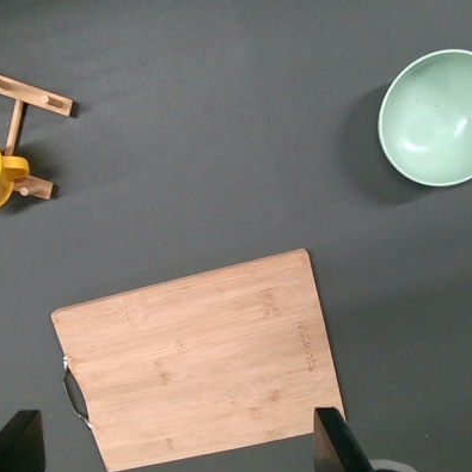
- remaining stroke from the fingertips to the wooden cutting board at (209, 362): 41.6 centimetres
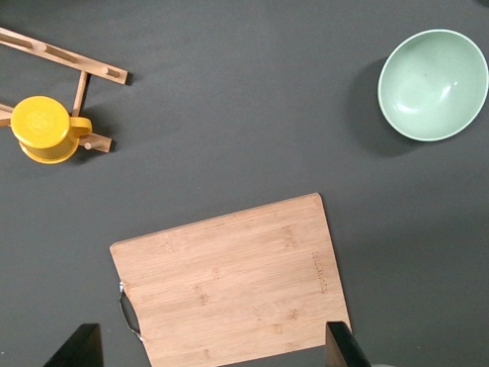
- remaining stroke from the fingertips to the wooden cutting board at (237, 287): 41.9 centimetres
